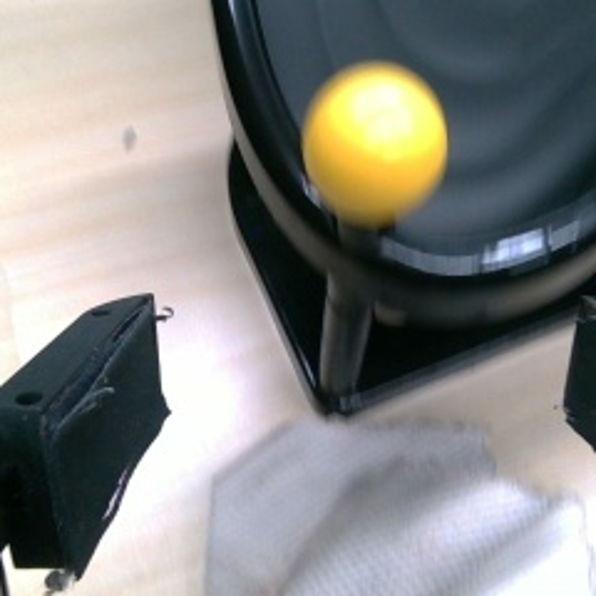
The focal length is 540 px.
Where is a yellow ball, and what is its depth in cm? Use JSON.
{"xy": [373, 127], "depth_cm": 10.4}
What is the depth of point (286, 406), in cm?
22.8
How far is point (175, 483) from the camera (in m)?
0.209
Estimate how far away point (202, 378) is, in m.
0.234
